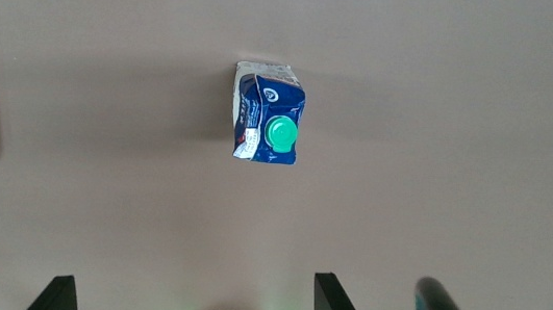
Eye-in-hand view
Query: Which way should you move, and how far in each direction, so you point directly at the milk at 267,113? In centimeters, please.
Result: right: 5.7, up: 5.2
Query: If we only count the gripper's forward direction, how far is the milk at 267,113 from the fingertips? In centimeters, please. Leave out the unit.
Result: 24.0
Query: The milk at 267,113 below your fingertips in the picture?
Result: no
